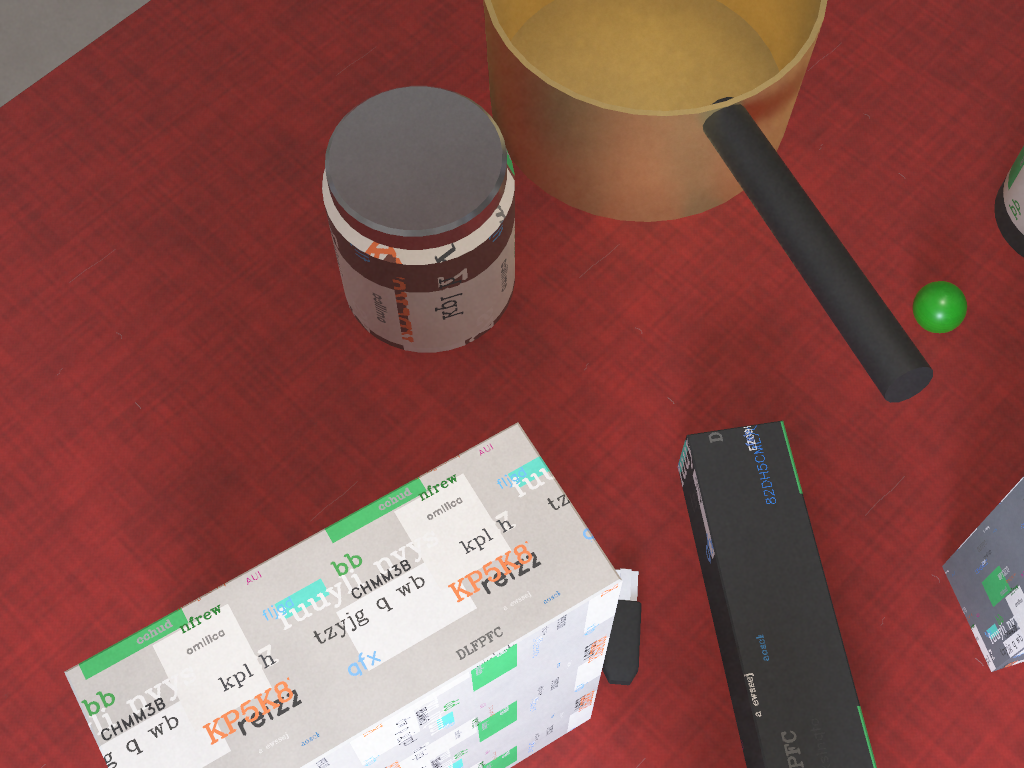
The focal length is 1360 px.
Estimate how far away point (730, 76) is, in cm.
75.4
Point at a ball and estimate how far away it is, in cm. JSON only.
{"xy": [939, 307], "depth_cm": 66.8}
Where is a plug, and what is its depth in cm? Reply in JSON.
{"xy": [624, 633], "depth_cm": 61.0}
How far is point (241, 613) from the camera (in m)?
0.416
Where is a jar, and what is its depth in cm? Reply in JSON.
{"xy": [422, 217], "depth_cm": 58.8}
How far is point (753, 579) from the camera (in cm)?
59.1
